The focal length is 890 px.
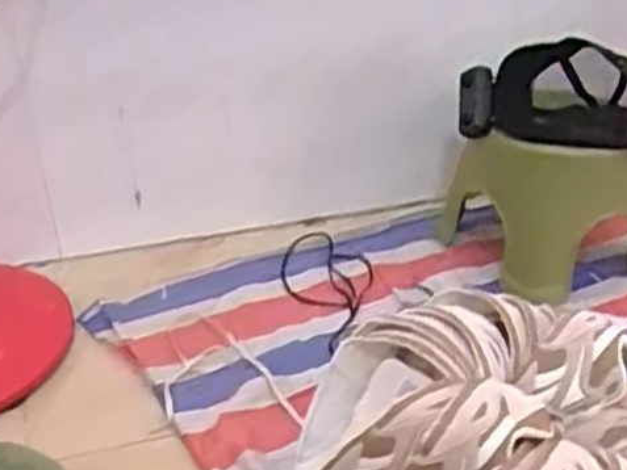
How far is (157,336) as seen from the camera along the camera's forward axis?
142.3 centimetres

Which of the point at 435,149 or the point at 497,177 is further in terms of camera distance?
the point at 435,149

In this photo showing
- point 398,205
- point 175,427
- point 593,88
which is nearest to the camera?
point 175,427

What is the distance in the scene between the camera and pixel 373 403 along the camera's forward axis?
1.027 m

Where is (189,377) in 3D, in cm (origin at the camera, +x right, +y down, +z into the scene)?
(-18.2, 21.0, 129.6)

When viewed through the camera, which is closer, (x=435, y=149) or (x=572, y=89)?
(x=572, y=89)

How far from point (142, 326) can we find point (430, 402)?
0.727 meters

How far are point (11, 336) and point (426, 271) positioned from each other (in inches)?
28.42

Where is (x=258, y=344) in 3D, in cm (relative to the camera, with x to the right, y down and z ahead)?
(-8.5, 16.9, 135.5)

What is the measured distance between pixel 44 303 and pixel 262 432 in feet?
1.927

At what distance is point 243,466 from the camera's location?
3.499 feet

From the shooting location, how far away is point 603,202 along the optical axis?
1.321 m

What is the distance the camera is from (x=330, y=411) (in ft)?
3.406

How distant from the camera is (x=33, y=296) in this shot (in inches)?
61.89

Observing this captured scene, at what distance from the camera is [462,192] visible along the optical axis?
1.502 metres

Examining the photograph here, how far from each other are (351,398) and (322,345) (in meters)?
0.311

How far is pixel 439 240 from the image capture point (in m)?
1.553

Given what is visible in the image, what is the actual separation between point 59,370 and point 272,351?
0.334 metres

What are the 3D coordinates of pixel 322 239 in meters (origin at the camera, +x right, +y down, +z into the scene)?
(0.016, 0.008, 1.556)

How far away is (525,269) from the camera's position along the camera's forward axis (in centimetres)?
139.6

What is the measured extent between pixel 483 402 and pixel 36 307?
969 millimetres

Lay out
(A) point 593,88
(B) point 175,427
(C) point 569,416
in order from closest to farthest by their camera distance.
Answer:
(C) point 569,416 → (B) point 175,427 → (A) point 593,88

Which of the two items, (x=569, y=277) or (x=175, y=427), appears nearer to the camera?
(x=175, y=427)
